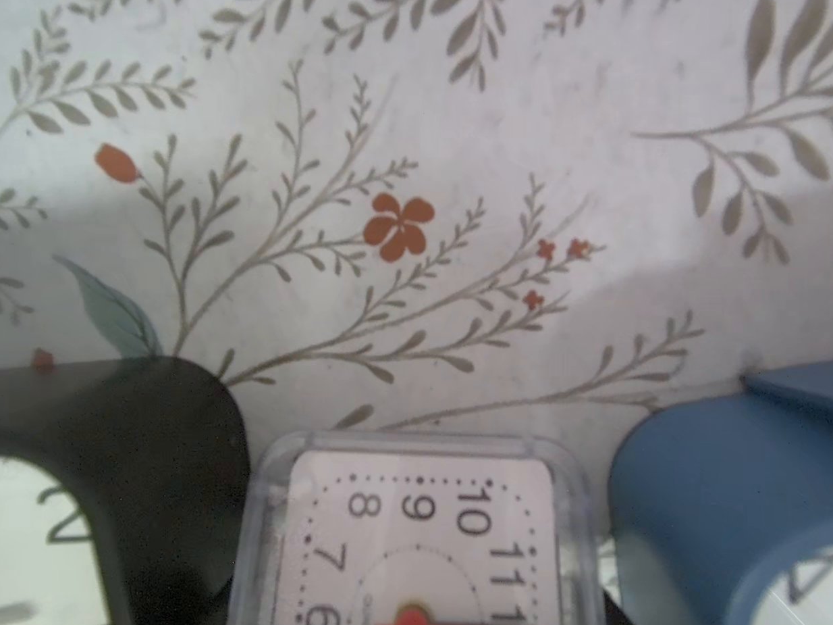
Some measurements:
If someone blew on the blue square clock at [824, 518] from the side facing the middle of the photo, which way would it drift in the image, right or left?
Right.
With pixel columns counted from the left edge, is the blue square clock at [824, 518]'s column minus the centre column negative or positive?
Positive.
